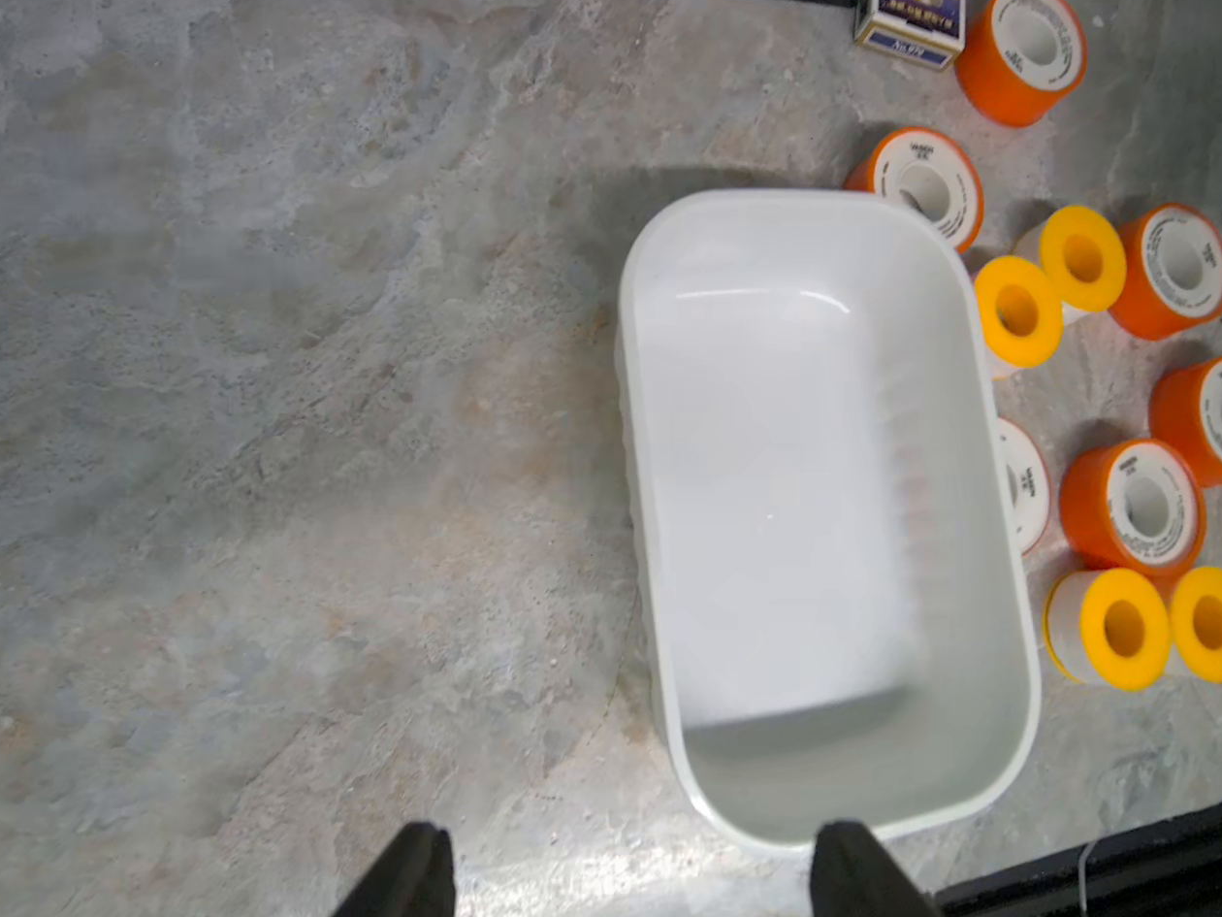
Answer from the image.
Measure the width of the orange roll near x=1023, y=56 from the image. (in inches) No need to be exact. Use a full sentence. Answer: A grasp on the orange roll near x=1023, y=56 requires a jaw opening of about 3 in.
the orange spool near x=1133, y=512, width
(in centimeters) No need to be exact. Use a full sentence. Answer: For the orange spool near x=1133, y=512, the width is 8 cm.
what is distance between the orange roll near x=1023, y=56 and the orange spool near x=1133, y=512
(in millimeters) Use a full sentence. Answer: In the real scene, the orange roll near x=1023, y=56 and the orange spool near x=1133, y=512 are separated by 252 mm, point to point.
